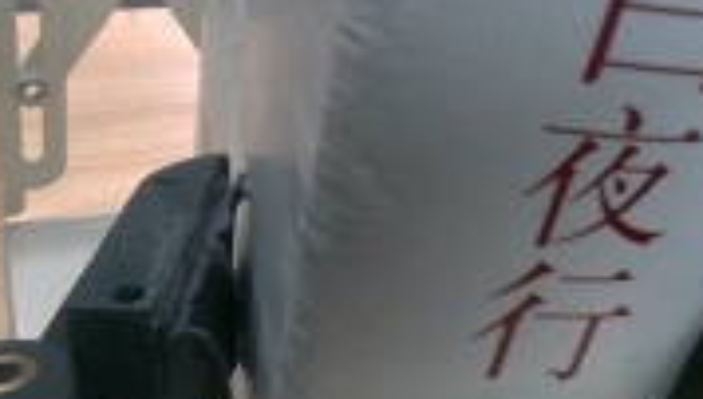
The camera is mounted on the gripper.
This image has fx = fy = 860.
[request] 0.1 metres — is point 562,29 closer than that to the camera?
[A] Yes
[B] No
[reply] [A] Yes
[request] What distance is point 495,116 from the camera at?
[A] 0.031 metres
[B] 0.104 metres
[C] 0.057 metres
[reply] [C] 0.057 metres
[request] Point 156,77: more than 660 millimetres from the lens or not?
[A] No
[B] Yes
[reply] [A] No
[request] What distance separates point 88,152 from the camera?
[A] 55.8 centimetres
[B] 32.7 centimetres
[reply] [B] 32.7 centimetres
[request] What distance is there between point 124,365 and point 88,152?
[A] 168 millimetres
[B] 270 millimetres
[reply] [B] 270 millimetres
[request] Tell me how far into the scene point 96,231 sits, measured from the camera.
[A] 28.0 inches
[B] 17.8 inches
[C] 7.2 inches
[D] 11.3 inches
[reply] [D] 11.3 inches
